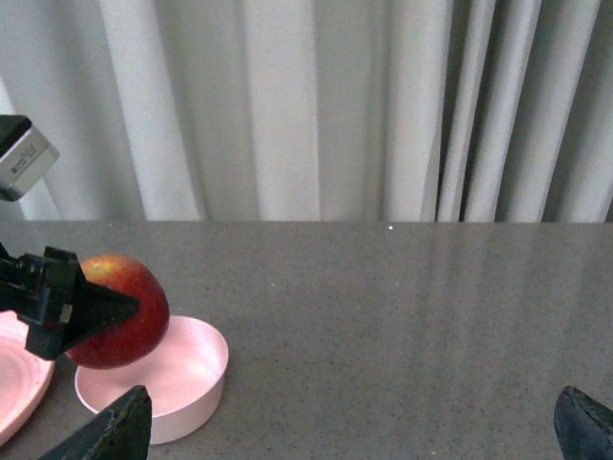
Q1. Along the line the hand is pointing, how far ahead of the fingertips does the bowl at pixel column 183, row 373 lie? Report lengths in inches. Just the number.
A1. 10.4

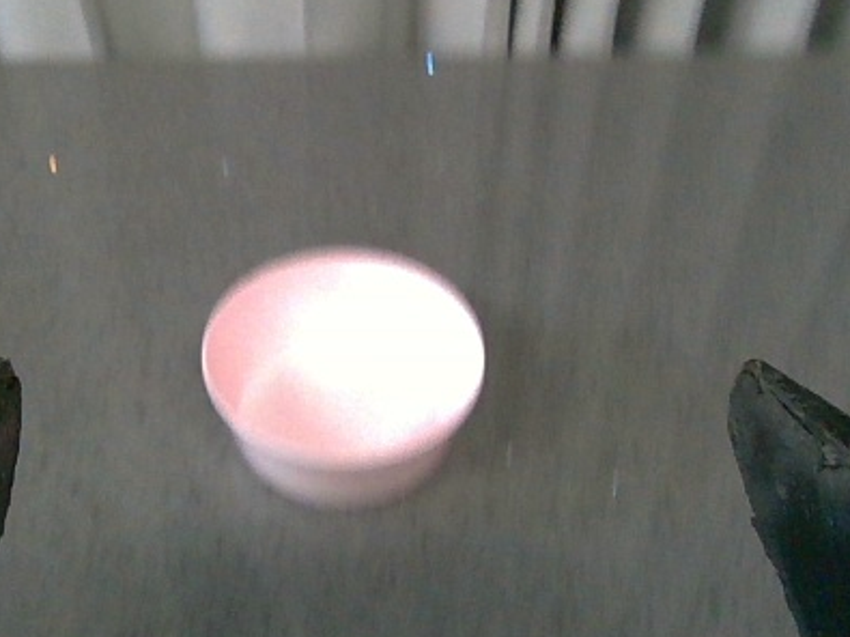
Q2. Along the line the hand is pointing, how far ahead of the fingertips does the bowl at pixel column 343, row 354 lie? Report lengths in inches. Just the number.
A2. 9.9

